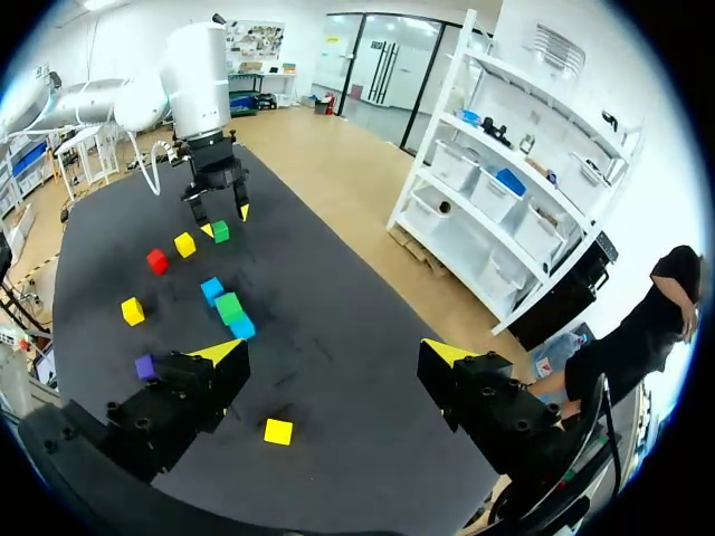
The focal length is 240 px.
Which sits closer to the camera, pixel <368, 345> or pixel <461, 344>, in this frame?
pixel <368, 345>

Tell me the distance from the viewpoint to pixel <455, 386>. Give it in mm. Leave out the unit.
71

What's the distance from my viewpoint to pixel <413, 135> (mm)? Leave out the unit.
2850

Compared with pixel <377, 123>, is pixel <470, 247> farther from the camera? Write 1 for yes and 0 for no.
0

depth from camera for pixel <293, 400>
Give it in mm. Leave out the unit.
274

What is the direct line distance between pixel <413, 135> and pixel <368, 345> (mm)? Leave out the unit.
3256

